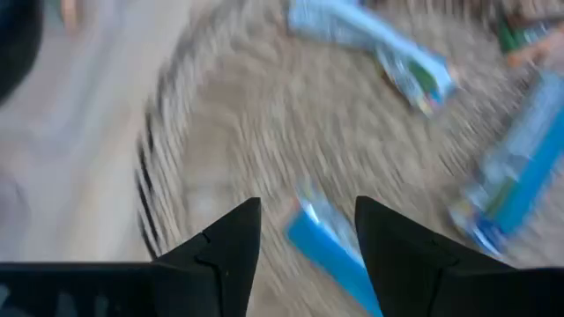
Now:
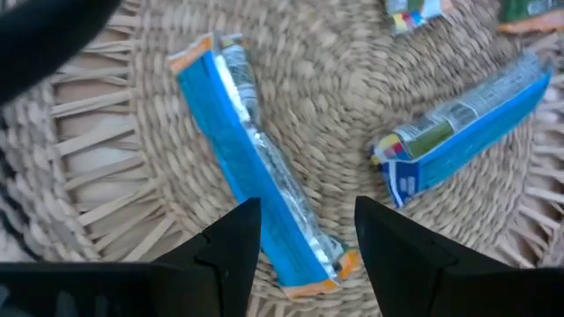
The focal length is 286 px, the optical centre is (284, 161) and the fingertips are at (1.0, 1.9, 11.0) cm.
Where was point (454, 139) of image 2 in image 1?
[521, 188]
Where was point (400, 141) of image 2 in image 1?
[476, 210]
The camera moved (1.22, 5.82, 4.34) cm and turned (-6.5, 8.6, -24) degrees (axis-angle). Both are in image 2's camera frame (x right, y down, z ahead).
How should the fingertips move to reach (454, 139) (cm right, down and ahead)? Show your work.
Match in image 1: (521, 188)
Lens distortion: small
Corrected for the turn = (521, 188) rotated by (6.5, -8.6, 24) degrees = (433, 230)
Disparity in y = 230 − 139 = 91 px
Pixels from centre = 230 − 161 = 69 px
Depth = (focal length × move down − pixels from centre × move ahead) ÷ disparity = (286 × 5.82 − 69 × 4.34) ÷ 91 = (1664.52 − 299.46) ÷ 91 = 1365.06 ÷ 91 = 15.0 cm
Right of the camera = (x − centre x) × depth ÷ focal length = (454 − 284) × 15.0 ÷ 286 = 8.9 cm
Down from the camera = (y − centre y) × depth ÷ focal length = (139 − 161) × 15.0 ÷ 286 = -1.2 cm
From the fingertips = (right, down, depth) − fingertips = (8.9, -1.2, 15.0) − (1.0, 1.9, 11.0) = (7.9, -3.1, 4.0) cm
If I closed now, would that point be between the fingertips? no
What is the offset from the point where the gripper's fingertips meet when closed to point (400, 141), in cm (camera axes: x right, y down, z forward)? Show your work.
Match in image 1: (476, 210)
Lens distortion: small
Corrected for the turn = (476, 210) rotated by (6.5, -8.6, 24) degrees = (391, 233)
Disparity in y = 233 − 141 = 92 px
Pixels from centre = 233 − 161 = 72 px
Depth = (focal length × move down − pixels from centre × move ahead) ÷ disparity = (286 × 5.82 − 72 × 4.34) ÷ 92 = (1664.52 − 312.48) ÷ 92 = 1352.04 ÷ 92 = 14.7 cm
Right of the camera = (x − centre x) × depth ÷ focal length = (400 − 284) × 14.7 ÷ 286 = 6.0 cm
Down from the camera = (y − centre y) × depth ÷ focal length = (141 − 161) × 14.7 ÷ 286 = -1.0 cm
From the fingertips = (right, down, depth) − fingertips = (6.0, -1.0, 14.7) − (1.0, 1.9, 11.0) = (5.0, -2.9, 3.7) cm
If I closed now, would that point be between the fingertips? no
